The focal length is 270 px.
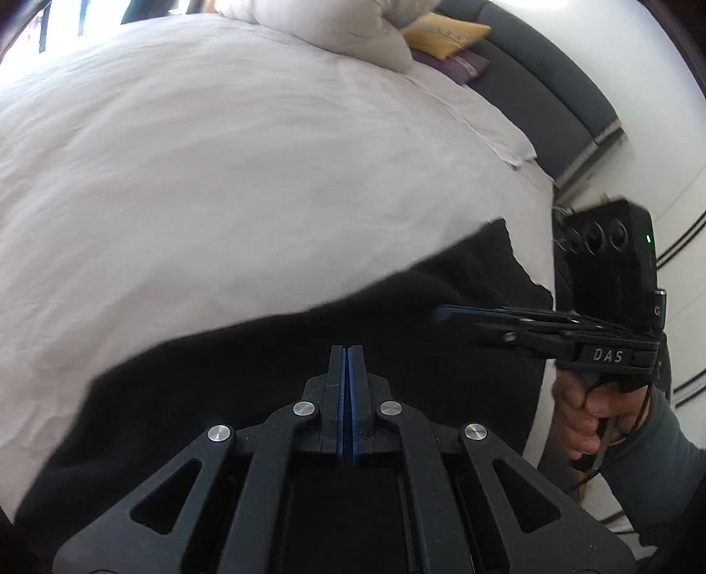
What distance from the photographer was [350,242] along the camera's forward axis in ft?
0.806

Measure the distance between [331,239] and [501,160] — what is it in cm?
80.2

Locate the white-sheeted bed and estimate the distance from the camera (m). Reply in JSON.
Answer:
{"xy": [220, 167], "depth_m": 0.223}

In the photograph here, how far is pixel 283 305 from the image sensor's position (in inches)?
7.42

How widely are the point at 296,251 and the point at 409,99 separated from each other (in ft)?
2.144

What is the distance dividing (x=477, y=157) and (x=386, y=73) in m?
0.419

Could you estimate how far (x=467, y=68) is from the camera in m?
0.807

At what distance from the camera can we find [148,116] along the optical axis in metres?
0.213

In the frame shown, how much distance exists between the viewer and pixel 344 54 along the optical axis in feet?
1.978

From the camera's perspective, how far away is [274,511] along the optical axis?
38 millimetres

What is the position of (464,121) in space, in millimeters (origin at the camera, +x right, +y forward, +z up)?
(408, 770, 593)

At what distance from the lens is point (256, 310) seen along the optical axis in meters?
0.178

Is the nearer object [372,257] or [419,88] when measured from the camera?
[372,257]

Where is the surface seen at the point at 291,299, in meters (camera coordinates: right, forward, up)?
(-0.042, 0.193, -0.008)

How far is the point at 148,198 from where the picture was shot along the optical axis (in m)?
0.174

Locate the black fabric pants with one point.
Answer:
[273,371]

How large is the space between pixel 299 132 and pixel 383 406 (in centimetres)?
33.7

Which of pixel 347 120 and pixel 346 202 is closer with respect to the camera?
pixel 346 202

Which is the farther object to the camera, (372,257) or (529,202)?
(529,202)
